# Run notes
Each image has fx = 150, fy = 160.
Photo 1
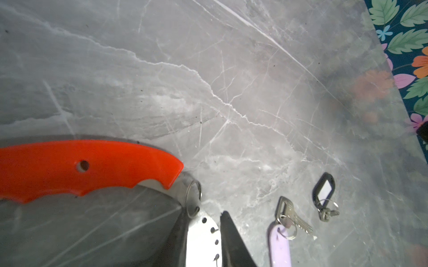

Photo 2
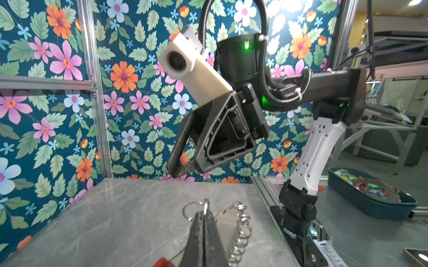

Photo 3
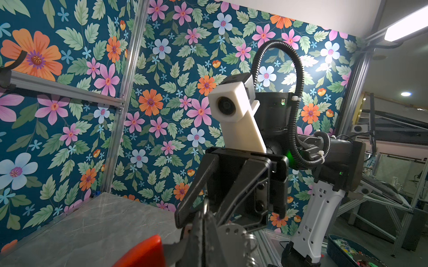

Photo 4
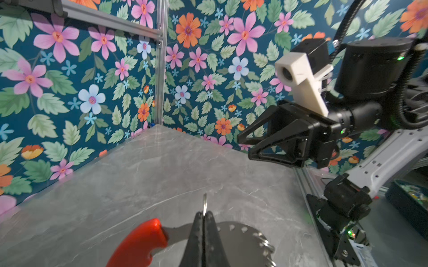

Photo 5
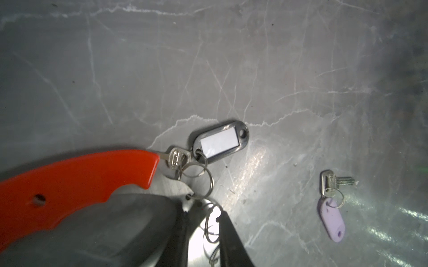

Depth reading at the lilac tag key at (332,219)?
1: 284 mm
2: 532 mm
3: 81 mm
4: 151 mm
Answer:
4: 151 mm
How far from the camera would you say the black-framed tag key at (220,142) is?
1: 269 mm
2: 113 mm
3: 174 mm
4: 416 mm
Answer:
2: 113 mm
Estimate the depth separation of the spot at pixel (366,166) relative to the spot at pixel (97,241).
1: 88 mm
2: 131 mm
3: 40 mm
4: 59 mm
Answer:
1: 88 mm
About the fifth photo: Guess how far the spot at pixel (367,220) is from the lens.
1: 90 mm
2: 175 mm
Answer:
2: 175 mm
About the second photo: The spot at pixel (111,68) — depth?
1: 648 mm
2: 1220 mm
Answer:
1: 648 mm
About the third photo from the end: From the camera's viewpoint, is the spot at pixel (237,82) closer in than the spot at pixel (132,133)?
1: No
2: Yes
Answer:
2: Yes
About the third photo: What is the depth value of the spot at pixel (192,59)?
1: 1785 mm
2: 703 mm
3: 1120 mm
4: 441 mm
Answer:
2: 703 mm
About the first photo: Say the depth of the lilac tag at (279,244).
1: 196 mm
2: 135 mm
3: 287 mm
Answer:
2: 135 mm
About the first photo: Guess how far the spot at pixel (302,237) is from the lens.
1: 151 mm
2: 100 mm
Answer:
1: 151 mm
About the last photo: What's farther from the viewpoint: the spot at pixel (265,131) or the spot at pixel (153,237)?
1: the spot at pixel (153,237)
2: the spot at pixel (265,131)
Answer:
2: the spot at pixel (265,131)
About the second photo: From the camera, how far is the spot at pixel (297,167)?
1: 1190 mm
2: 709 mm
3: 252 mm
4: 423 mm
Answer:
4: 423 mm
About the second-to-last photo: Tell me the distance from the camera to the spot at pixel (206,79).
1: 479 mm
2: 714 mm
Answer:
2: 714 mm
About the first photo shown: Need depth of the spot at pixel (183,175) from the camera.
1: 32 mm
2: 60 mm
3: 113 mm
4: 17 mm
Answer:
3: 113 mm
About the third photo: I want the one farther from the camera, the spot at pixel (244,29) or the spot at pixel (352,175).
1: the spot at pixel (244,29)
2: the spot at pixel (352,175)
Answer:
1: the spot at pixel (244,29)
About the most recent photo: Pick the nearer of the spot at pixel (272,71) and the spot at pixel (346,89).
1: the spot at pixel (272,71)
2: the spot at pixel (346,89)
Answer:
1: the spot at pixel (272,71)
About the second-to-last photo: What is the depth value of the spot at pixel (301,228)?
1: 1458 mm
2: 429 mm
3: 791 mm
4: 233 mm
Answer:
2: 429 mm
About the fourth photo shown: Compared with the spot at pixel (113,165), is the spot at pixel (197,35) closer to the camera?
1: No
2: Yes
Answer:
1: No
